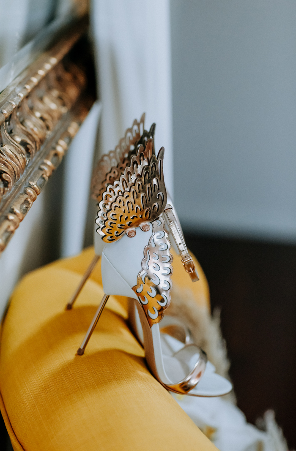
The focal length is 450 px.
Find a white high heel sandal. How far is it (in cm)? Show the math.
Position in the image: (153, 273)
Endpoints: (126, 168), (182, 393)
Apparent span = sqrt((182 - 126)^2 + (393 - 168)^2) = 232 px
Actual span: about 24.4 cm
Depth = focal length * actual span / apparent span = 450 * 24.4 / 232 = 47.3 cm
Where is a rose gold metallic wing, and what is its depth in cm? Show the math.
Position in the image: (133, 196)
Endpoints: (105, 241), (163, 148)
Apparent span = sqrt((163 - 105)^2 + (241 - 148)^2) = 110 px
Actual span: about 11.5 cm
Depth = focal length * actual span / apparent span = 450 * 11.5 / 110 = 47.0 cm
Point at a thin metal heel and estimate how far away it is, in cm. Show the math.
Position in the image: (92, 325)
Endpoints: (79, 355), (107, 294)
Apparent span = sqrt((107 - 79)^2 + (355 - 294)^2) = 67 px
Actual span: about 7.4 cm
Depth = focal length * actual span / apparent span = 450 * 7.4 / 67 = 49.7 cm
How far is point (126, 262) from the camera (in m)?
0.471
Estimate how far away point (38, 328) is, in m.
0.556
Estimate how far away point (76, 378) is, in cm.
47.2
